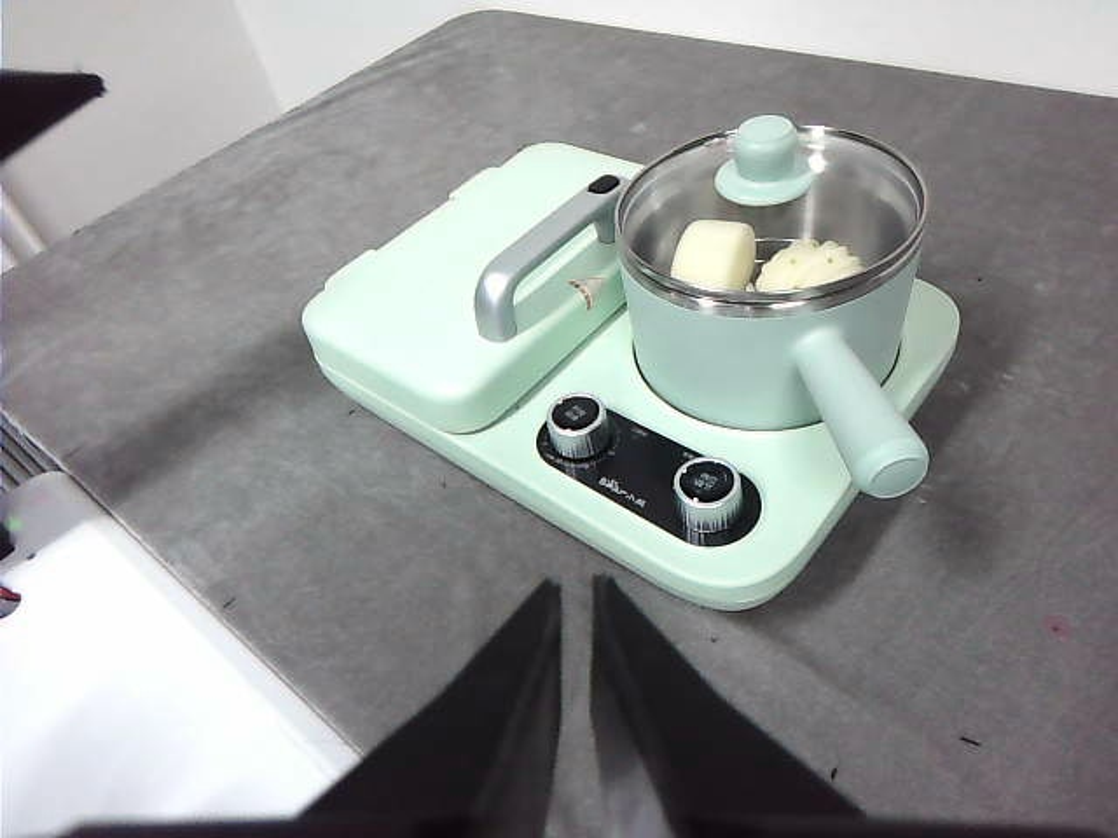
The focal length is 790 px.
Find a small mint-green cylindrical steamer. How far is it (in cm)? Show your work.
Location: (746, 358)
Edge pixels: (770, 116), (772, 428)
Size in pixels = √((772 − 770)² + (428 − 116)²) = 312 px
Real size ≈ 15.5 cm
Depth = focal length × real size / size in pixels = 790 × 15.5 / 312 = 39.2 cm
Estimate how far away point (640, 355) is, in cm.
45.4
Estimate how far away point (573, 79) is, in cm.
89.0
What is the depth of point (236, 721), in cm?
41.6
